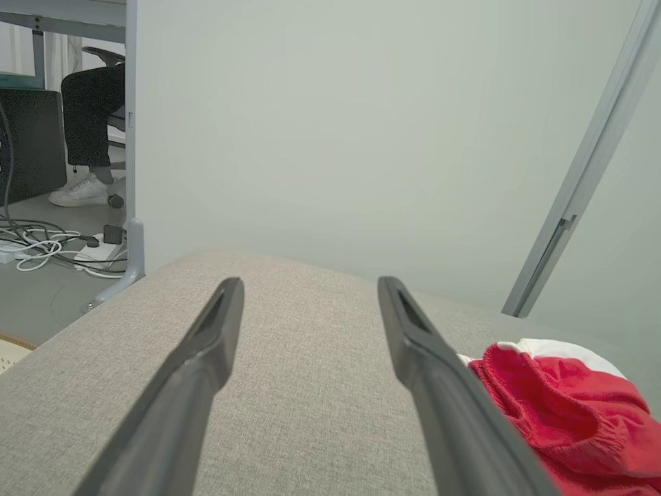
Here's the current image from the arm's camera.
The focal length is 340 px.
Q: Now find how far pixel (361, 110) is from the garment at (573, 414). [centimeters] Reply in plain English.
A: 58.4 centimeters or so.
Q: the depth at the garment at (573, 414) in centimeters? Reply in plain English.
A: Depth: 23.3 centimeters.
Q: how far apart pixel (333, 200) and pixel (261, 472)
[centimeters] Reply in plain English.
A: Estimated: 58.1 centimeters.
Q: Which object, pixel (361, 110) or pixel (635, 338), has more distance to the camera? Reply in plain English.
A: Pixel (635, 338) is further away.
